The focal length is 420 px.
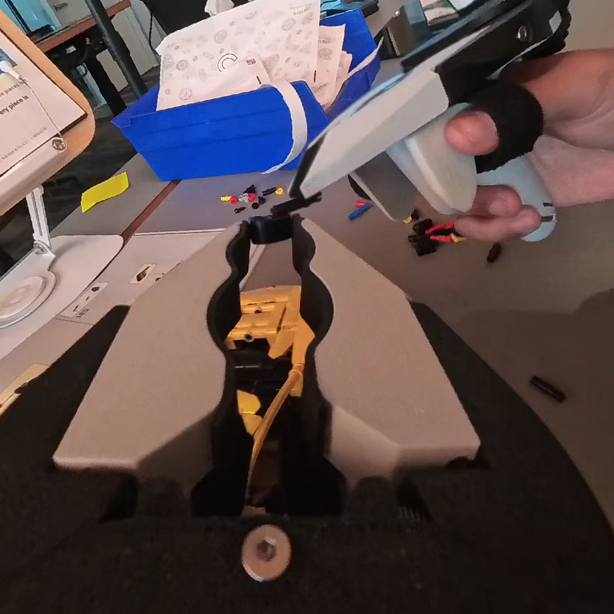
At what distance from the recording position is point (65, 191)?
246.9cm

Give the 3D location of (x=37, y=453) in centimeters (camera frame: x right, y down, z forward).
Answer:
(-4.2, 2.2, 6.4)

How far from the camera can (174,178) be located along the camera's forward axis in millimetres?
554

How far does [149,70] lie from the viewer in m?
4.405

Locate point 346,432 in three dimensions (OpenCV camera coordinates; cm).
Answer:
(0.6, 2.0, 7.2)

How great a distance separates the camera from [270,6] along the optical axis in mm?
492

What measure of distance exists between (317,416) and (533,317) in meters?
0.228

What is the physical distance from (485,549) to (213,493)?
0.178m

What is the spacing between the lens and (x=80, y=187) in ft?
8.103

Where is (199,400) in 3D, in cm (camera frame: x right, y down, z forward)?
(-1.9, 1.6, 7.4)

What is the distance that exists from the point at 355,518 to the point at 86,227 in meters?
0.590

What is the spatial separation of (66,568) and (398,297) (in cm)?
7.7

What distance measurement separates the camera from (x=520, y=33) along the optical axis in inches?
5.93

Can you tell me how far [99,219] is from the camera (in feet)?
1.791

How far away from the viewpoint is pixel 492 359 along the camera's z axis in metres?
0.255

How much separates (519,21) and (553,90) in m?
0.031

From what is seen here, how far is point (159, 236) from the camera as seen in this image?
463mm
